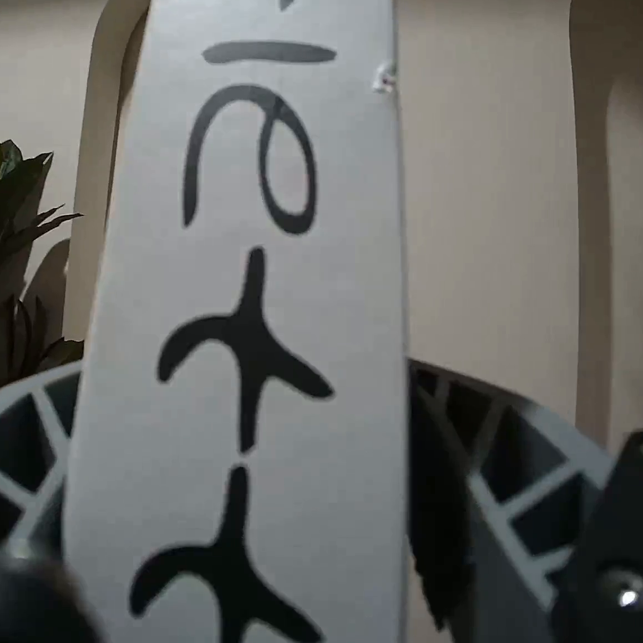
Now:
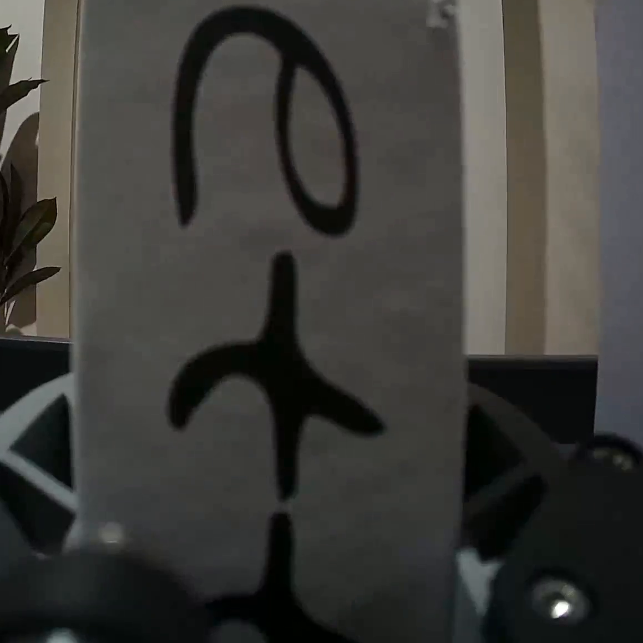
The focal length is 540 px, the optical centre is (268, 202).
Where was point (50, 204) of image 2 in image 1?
[77, 346]
